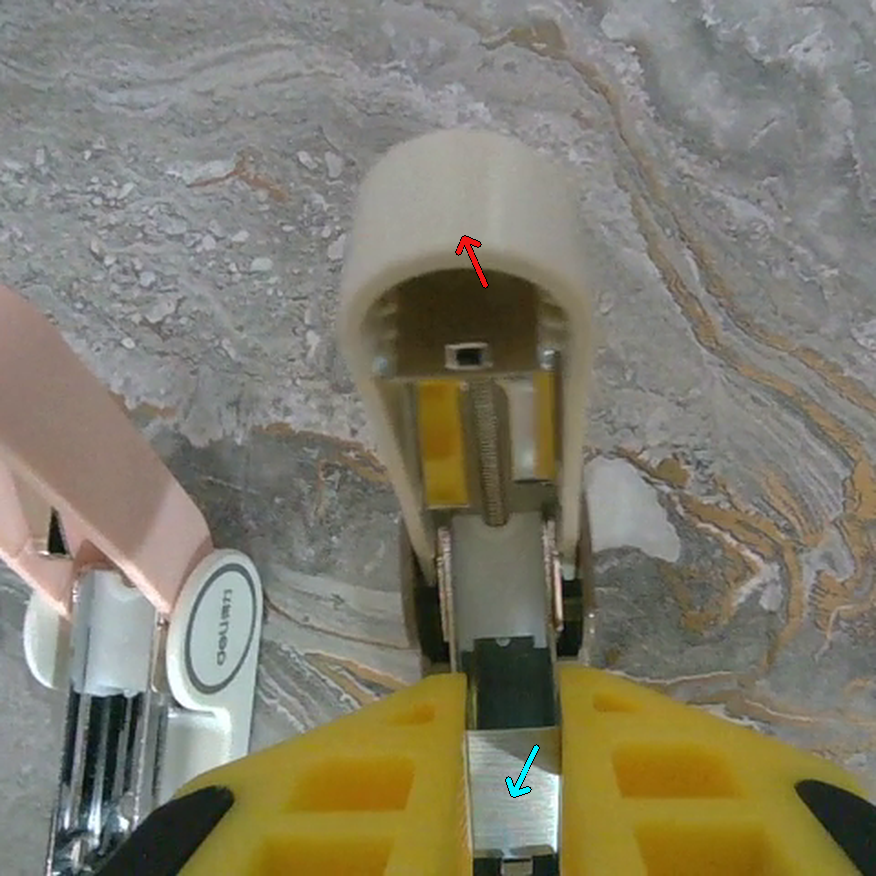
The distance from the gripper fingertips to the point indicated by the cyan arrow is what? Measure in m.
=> 0.010
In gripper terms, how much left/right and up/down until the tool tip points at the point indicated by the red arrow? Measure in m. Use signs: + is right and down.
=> (-0.004, -0.062)
